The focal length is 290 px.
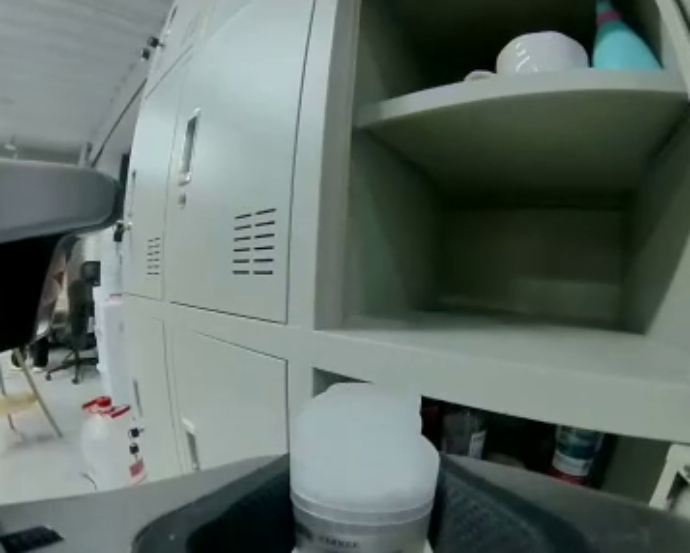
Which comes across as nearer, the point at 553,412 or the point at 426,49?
the point at 553,412

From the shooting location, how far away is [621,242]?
14.62 inches

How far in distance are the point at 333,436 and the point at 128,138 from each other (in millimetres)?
4267

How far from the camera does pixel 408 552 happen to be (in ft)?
0.215

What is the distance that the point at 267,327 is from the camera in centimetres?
25.5

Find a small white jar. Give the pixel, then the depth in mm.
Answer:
[364,526], 63 mm

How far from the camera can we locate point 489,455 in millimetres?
355

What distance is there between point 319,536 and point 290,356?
175 mm

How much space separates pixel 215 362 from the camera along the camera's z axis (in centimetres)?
31.5

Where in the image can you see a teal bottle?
[623,31]

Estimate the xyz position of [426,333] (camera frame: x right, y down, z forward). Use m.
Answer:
(0.067, 0.047, 0.232)

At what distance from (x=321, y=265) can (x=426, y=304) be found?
0.311 meters

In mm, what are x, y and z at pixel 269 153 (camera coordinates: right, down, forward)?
(-70, -115, 264)

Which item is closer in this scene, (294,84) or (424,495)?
(424,495)

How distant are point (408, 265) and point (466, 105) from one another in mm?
243

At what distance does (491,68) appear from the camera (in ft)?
1.364

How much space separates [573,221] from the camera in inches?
16.70

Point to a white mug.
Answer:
(540,53)

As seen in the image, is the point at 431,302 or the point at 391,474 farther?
the point at 431,302

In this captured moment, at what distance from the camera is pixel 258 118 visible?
0.913 feet
